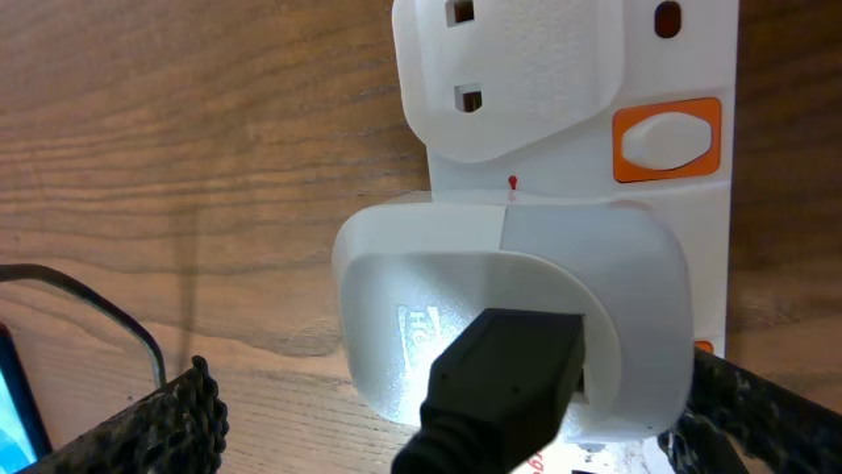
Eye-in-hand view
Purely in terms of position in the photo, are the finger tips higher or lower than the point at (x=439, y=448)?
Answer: Higher
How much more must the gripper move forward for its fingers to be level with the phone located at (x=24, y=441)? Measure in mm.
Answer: 129 mm
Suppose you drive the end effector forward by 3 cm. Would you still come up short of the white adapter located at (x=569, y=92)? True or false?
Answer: False
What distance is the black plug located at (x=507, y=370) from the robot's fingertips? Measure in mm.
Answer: 47 mm
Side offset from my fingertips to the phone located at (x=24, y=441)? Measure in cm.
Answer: Left by 26.5 cm
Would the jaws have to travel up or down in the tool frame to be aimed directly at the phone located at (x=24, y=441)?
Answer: Down
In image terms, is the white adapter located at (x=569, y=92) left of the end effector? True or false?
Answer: False
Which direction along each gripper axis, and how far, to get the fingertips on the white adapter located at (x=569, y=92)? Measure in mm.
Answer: Right by 31 mm; up by 61 mm; forward by 19 mm
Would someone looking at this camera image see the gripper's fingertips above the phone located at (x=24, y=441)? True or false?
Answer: True
